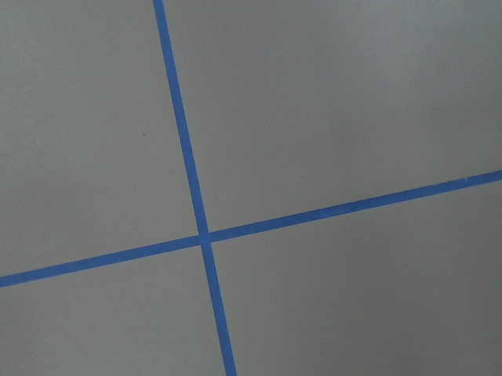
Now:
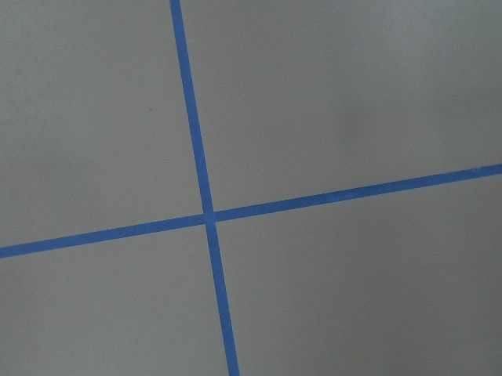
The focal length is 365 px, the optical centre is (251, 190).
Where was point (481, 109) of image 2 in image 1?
[465, 121]
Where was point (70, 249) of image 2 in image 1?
[68, 276]
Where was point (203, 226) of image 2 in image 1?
[199, 247]
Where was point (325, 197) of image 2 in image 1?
[318, 213]
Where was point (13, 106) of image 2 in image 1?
[9, 138]
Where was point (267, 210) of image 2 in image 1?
[261, 228]
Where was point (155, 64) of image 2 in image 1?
[147, 91]
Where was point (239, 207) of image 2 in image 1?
[234, 226]
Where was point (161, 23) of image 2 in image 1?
[151, 52]
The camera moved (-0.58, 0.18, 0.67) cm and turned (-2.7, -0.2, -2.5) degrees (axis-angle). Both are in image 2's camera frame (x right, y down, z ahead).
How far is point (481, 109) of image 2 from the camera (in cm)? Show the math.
Same point in image 1: (465, 121)
Lens distortion: small
Without the rotation = (465, 121) rotated by (2.7, 0.2, 2.5) degrees = (472, 112)
Parallax in x = 472 − 481 = -9 px, too small to triangulate
Estimated depth ≈ 36.2 cm
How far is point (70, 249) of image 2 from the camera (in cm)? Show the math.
Same point in image 1: (68, 276)
Lens distortion: small
Without the rotation = (68, 276) rotated by (2.7, 0.2, 2.5) degrees = (68, 250)
Parallax in x = 68 − 70 = -2 px, too small to triangulate
Estimated depth ≈ 34.9 cm
